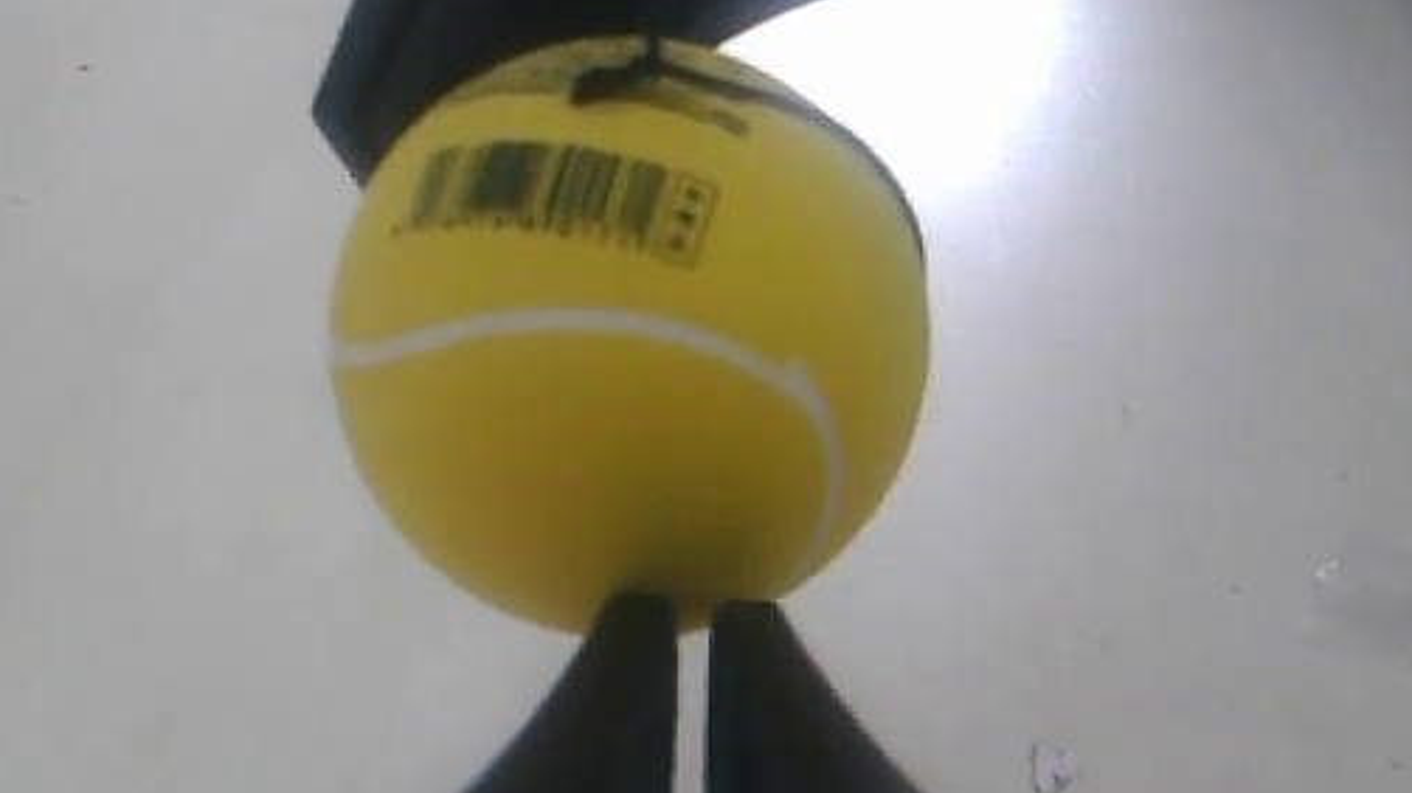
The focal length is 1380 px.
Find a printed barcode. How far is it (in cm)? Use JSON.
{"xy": [502, 187], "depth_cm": 12.5}
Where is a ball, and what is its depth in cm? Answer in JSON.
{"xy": [634, 321], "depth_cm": 12.1}
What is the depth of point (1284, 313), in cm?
39.3
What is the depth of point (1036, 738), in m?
0.279
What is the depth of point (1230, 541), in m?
0.324
